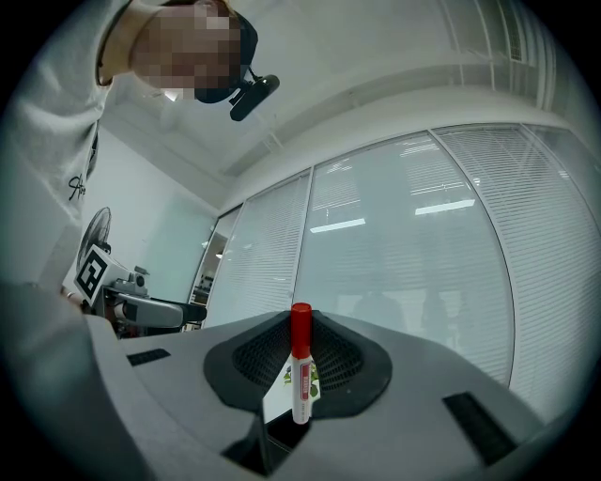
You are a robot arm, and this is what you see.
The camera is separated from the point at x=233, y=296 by 43.3 inches.
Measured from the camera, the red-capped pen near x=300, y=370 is 3.7 inches away.
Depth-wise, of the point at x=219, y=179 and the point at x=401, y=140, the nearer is the point at x=401, y=140.
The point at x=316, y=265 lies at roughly 31.7 inches from the camera.
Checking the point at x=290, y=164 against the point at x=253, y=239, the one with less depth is the point at x=253, y=239.
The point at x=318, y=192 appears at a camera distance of 43.0 inches.
